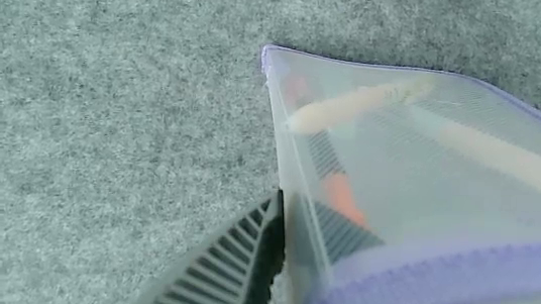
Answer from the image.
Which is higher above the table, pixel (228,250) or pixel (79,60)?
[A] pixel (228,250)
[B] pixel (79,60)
[A]
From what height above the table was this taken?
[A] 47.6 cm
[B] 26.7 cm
[B]
